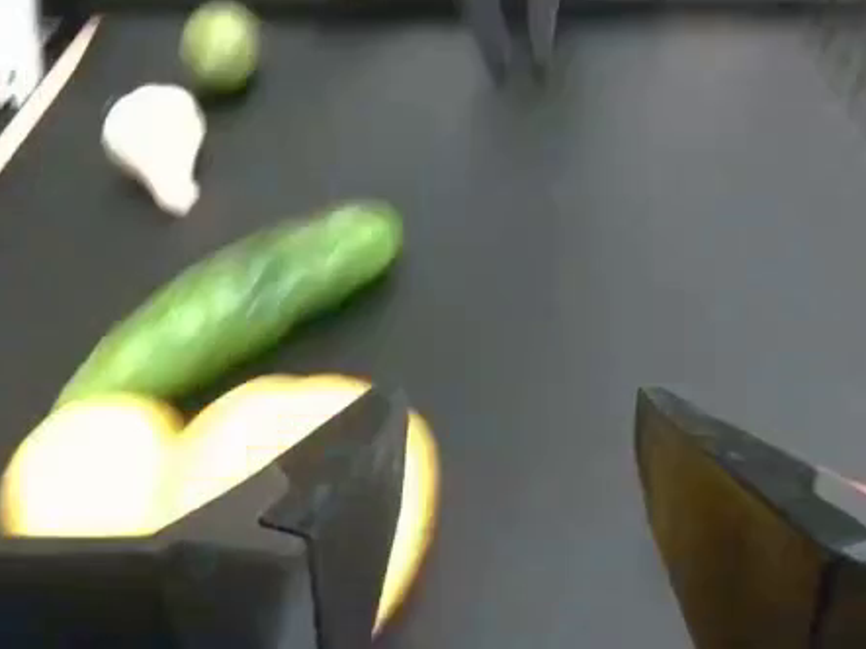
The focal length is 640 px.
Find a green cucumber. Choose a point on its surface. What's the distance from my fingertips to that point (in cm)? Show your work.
Where the fingertips would meet: pixel (532, 408), depth ≈ 10.9 cm
Green cucumber: pixel (290, 270), depth ≈ 27.1 cm
Ahead = object depth - fingertip depth = 27.1 - 10.9 = 16.2 cm
Right of the fingertips ≈ -8.7 cm
Down from the fingertips ≈ -3.1 cm
Distance = √(ahead² + right² + down²) = √(16.2² + (-8.7)² + (-3.1)²) = 18.6 cm
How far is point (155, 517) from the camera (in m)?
0.20
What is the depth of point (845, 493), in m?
0.07
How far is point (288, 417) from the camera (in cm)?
18.5
